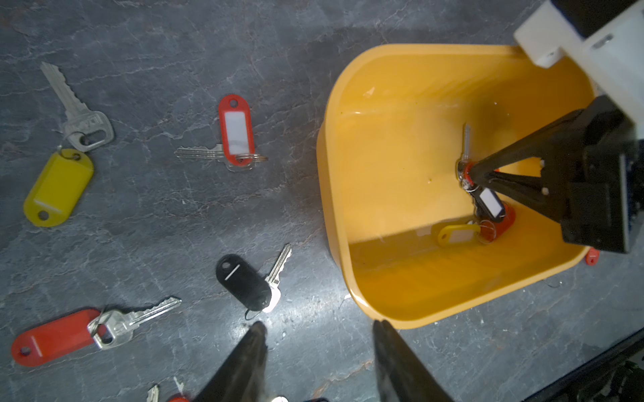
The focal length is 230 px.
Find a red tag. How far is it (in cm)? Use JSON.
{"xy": [238, 141], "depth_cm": 16.8}
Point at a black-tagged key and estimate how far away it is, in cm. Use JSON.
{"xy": [238, 277], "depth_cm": 17.2}
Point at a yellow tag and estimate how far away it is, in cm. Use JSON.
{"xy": [454, 235], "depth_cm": 22.4}
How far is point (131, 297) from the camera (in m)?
0.155
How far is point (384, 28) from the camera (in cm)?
20.1
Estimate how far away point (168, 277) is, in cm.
16.1
